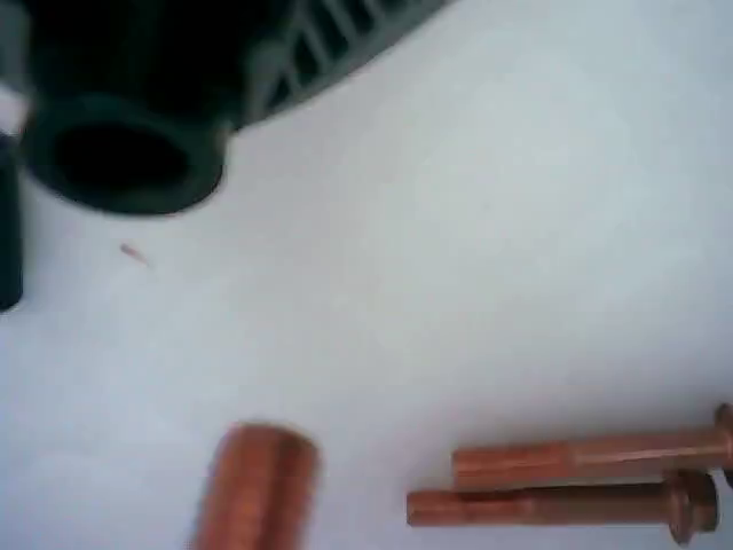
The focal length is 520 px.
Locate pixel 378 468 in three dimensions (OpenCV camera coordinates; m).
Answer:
(0.007, 0.078, 0.203)

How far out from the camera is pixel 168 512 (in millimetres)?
200

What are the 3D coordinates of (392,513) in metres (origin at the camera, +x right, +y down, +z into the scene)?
(0.012, 0.094, 0.199)

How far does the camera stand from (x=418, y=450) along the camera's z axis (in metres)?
0.205

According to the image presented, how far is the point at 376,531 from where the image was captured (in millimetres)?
197

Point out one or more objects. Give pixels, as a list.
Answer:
- held sleeve [116, 154]

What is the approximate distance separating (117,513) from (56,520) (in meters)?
0.023

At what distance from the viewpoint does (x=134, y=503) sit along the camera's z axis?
0.200 meters

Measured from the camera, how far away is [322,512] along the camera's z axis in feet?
0.653

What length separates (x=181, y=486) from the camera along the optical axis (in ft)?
0.664

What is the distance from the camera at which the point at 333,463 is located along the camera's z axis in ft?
0.667

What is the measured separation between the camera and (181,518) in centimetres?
20.0
